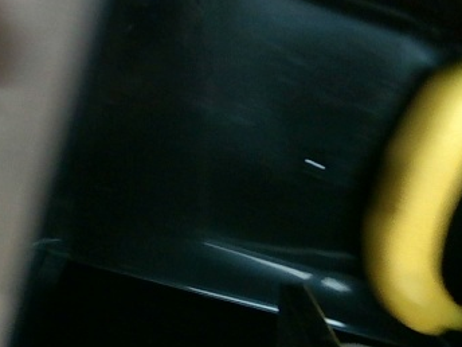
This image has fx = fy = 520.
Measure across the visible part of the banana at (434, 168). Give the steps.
True size ≈ 17.2 cm
Edge pixels: (415, 330), (446, 67)
Size in pixels = √((446 - 415)² + (330 - 67)²) = 265 px
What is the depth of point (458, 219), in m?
0.352
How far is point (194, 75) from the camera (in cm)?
32.7
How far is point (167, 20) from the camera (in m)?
0.319
